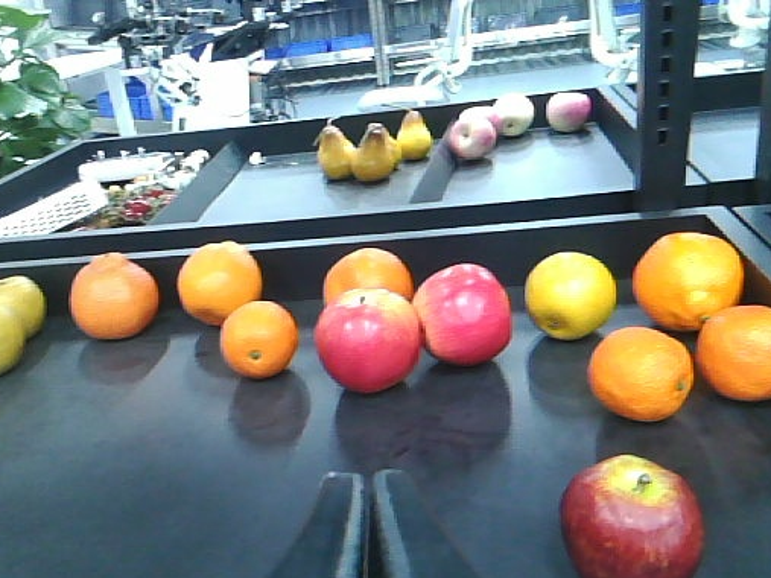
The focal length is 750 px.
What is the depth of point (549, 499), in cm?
52.9
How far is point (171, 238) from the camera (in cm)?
102.3
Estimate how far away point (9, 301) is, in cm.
86.4
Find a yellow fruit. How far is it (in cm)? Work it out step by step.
Location: (569, 292)
Endpoints: (539, 326), (601, 263)
Size in pixels = √((601 − 539)² + (326 − 263)²) = 88 px
Actual size ≈ 8.1 cm
Distance = focal length × actual size / size in pixels = 750 × 8.1 / 88 = 69.0 cm
